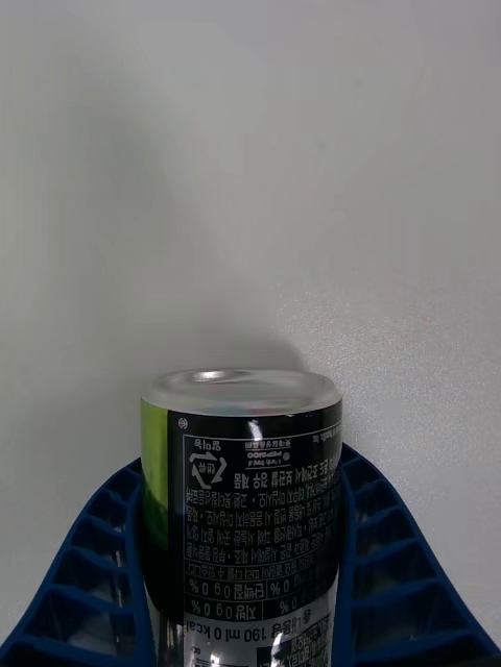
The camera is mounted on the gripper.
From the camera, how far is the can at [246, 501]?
It's 0.092 m away.

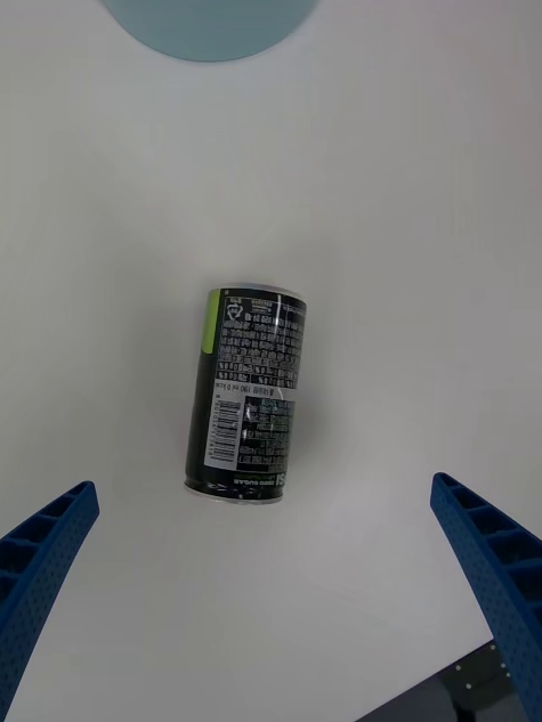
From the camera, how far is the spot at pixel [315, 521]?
It's 0.238 m away.

